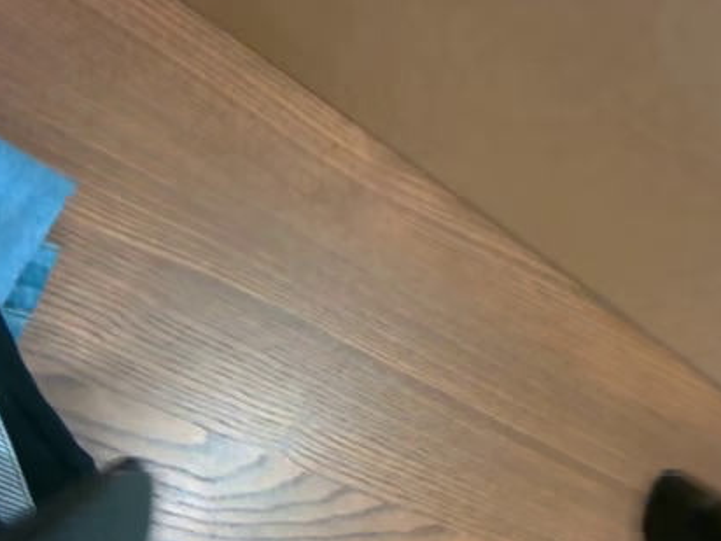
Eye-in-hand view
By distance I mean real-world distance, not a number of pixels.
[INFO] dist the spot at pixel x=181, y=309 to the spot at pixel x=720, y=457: 23.3 in.
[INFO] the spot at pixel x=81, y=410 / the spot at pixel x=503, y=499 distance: 12.1 in.
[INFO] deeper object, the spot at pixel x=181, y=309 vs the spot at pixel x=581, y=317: The spot at pixel x=581, y=317.
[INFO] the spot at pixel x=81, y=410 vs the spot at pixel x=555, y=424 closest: The spot at pixel x=81, y=410.
